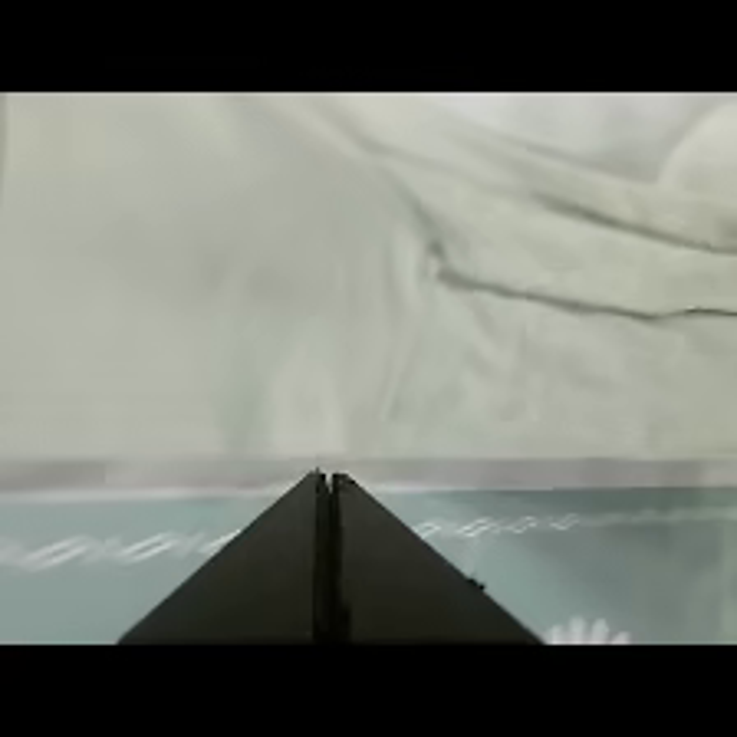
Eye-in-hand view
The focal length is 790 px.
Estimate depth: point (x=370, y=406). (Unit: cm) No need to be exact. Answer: 37
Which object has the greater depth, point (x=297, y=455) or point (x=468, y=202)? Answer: point (x=468, y=202)
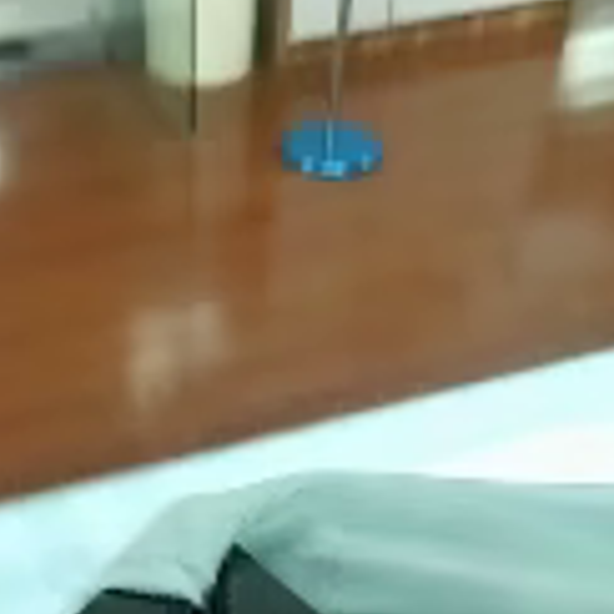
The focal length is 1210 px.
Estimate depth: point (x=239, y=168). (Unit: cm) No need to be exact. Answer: 132
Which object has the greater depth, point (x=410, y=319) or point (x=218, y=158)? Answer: point (x=218, y=158)
